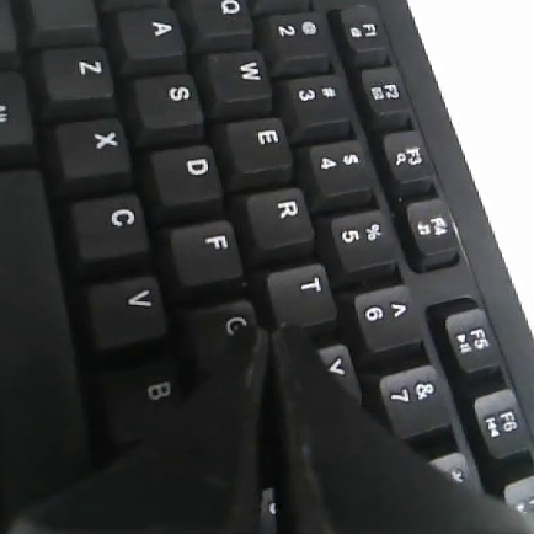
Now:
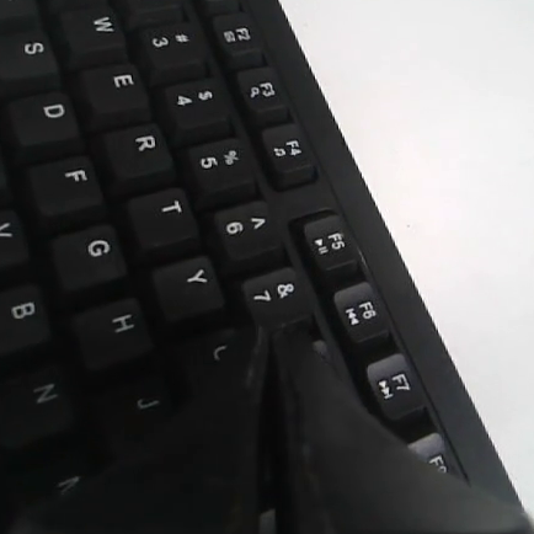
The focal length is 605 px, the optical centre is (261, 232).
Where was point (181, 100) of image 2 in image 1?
[324, 162]
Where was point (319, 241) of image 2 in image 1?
[461, 337]
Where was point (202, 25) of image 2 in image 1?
[348, 77]
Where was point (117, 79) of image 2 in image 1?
[260, 134]
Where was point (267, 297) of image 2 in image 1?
[405, 397]
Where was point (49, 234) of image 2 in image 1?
[184, 304]
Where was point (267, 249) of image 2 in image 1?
[406, 340]
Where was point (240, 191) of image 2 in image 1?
[379, 270]
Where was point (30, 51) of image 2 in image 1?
[174, 95]
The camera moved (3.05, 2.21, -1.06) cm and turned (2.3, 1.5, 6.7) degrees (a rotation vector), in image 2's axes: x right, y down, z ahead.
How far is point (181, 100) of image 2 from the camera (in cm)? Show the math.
Same point in image 1: (324, 162)
Lens distortion: small
Corrected for the turn = (324, 162) rotated by (-2.3, -1.5, -6.7) degrees = (301, 181)
Shift in x = 301 − 181 = 120 px
Pixels from centre = 301 − 261 = 40 px
Depth = (focal length × move right − pixels from centre × move ahead) ÷ shift = (605 × 3.05 − 40 × (-1.06)) ÷ 120 = (1845.25 − (-42.4)) ÷ 120 = 1887.65 ÷ 120 = 15.7 cm
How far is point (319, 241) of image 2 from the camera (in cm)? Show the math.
Same point in image 1: (461, 337)
Lens distortion: small
Corrected for the turn = (461, 337) rotated by (-2.3, -1.5, -6.7) degrees = (457, 338)
Shift in x = 457 − 319 = 138 px
Pixels from centre = 457 − 261 = 196 px
Depth = (focal length × move right − pixels from centre × move ahead) ÷ shift = (605 × 3.05 − 196 × (-1.06)) ÷ 138 = (1845.25 − (-207.76)) ÷ 138 = 2053.01 ÷ 138 = 14.9 cm
